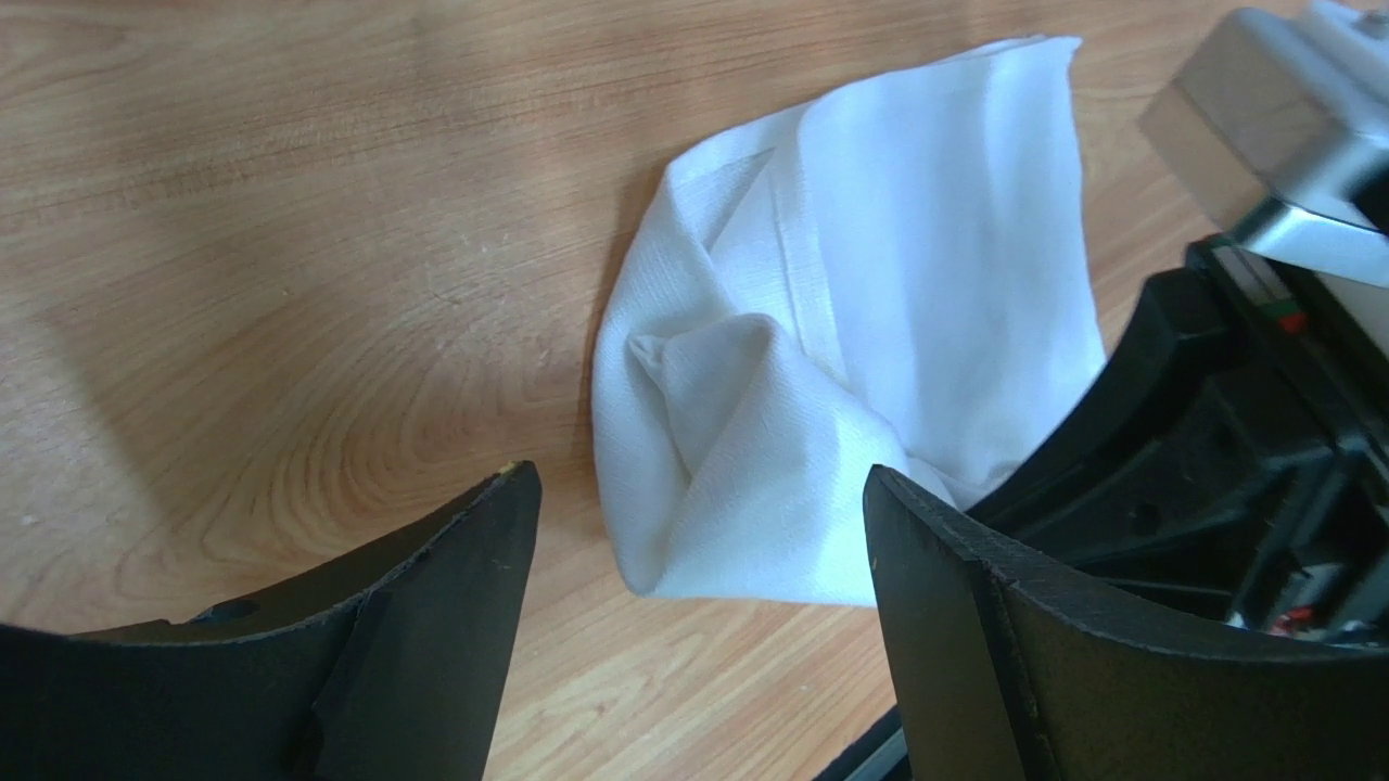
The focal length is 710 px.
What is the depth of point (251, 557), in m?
0.137
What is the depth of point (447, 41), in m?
0.144
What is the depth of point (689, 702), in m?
0.210
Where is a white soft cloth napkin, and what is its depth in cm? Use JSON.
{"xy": [851, 329], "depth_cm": 22.4}
